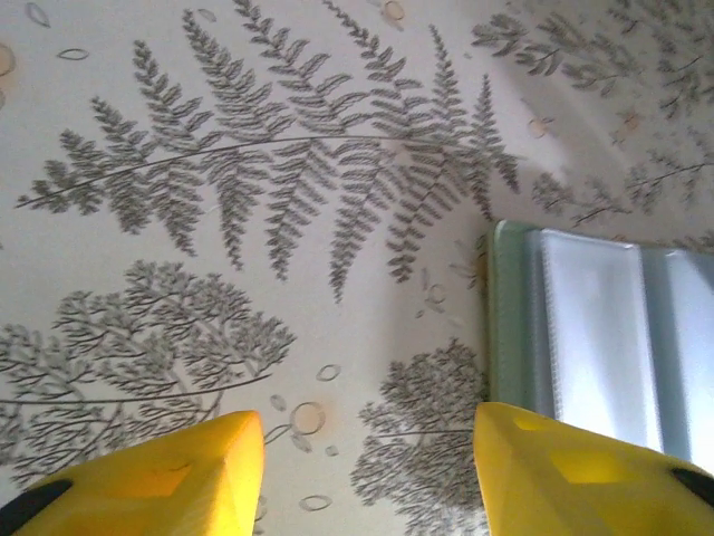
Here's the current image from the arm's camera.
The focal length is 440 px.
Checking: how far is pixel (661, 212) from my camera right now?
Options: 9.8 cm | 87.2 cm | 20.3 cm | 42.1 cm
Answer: 20.3 cm
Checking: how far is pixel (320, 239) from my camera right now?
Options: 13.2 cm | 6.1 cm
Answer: 13.2 cm
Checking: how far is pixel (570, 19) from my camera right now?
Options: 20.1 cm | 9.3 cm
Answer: 20.1 cm
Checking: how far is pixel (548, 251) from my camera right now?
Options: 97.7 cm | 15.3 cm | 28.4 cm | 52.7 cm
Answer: 15.3 cm
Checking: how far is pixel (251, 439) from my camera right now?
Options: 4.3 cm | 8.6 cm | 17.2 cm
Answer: 8.6 cm
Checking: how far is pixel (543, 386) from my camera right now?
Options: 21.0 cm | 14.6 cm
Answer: 14.6 cm
